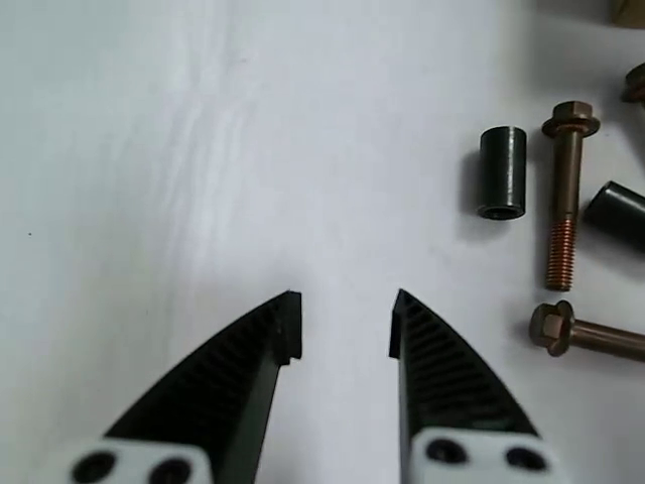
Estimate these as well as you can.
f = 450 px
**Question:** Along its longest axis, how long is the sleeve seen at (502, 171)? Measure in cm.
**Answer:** Based on the photo, the length of the sleeve seen at (502, 171) is estimated at 3.7 cm.

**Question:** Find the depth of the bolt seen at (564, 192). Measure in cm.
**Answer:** The camera sees the bolt seen at (564, 192) at a depth of 17.6 cm.

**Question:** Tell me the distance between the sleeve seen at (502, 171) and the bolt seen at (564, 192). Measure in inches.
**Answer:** In the real scene, the sleeve seen at (502, 171) and the bolt seen at (564, 192) are separated by 1.0 in, point to point.

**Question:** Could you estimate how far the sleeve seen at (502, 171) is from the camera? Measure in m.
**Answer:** From where the picture was taken, the sleeve seen at (502, 171) is about 0.175 m away.

